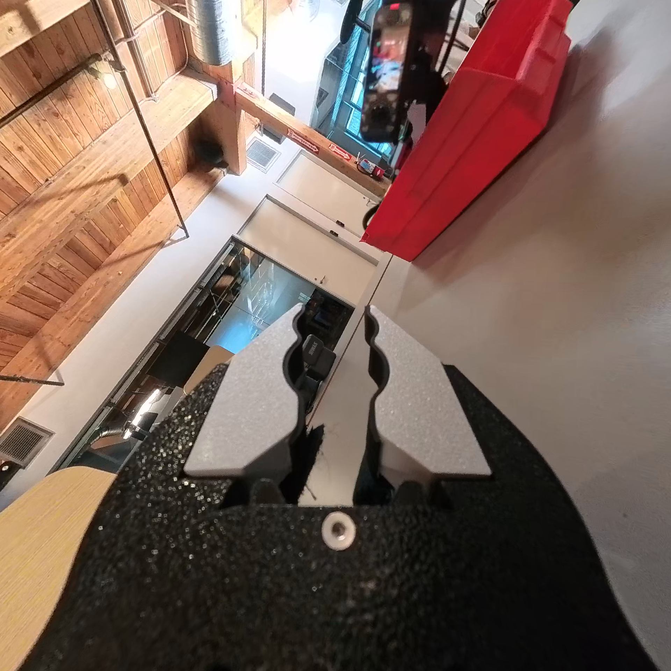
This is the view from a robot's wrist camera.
**How far does the surface at (196, 11) lie from the point of view of this shot (inches)?**
approx. 85.9 inches

**Order the surface at (591, 172) and the surface at (45, 80) by distance to the camera: which is closest?**
the surface at (591, 172)

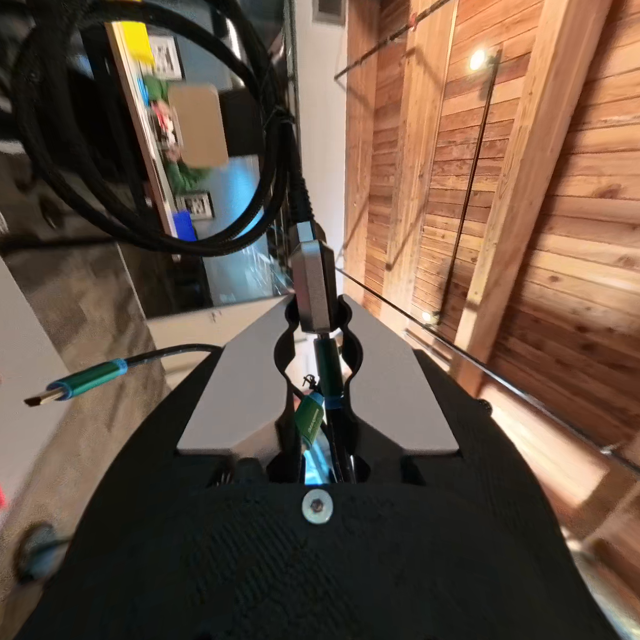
**How far does the surface at (174, 199) lie from the point of view of this shot (inches)?**
approx. 81.9 inches

**Order the surface at (536, 425) and the surface at (588, 475) by distance to the camera: which is closest?**
the surface at (588, 475)

